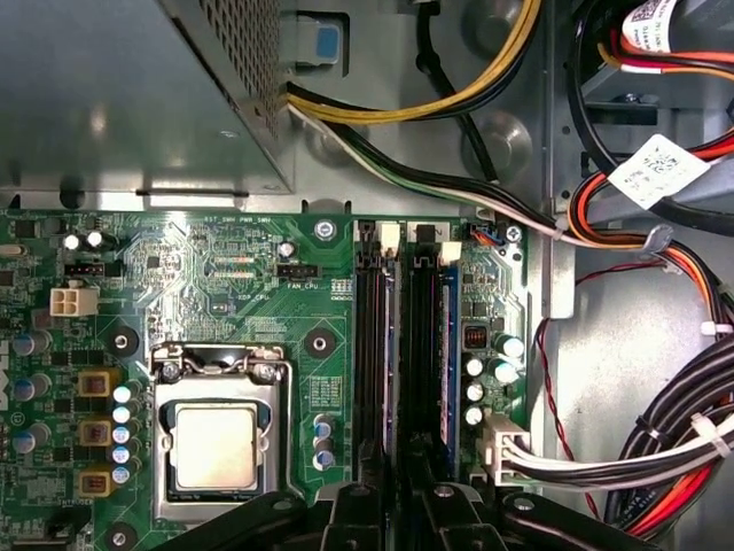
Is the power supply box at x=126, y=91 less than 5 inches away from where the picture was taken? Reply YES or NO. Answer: YES
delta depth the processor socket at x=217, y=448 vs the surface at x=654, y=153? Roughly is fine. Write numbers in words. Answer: three inches
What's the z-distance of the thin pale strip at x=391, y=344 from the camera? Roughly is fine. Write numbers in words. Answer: six inches
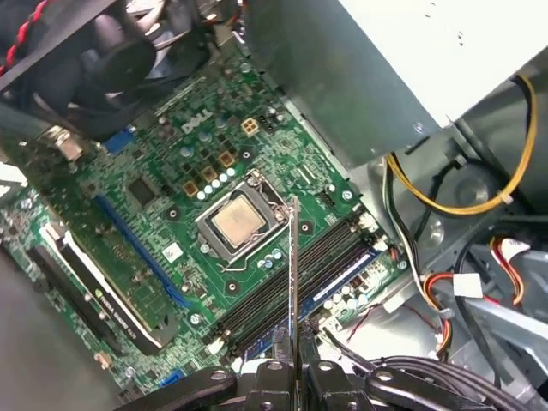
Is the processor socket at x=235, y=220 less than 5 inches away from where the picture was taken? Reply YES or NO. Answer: NO
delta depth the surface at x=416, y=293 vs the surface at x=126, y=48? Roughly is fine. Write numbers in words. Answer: five inches
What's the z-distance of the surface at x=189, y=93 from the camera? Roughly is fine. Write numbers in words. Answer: eleven inches
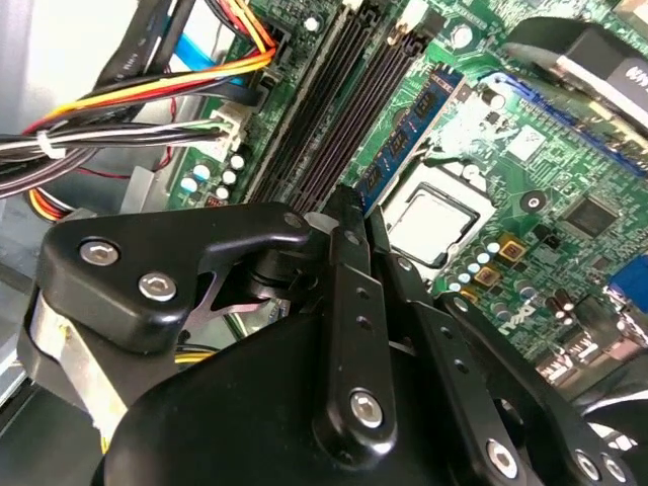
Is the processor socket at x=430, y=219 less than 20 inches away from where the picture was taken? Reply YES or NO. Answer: YES
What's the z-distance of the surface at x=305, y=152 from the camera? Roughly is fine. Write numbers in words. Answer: seven inches
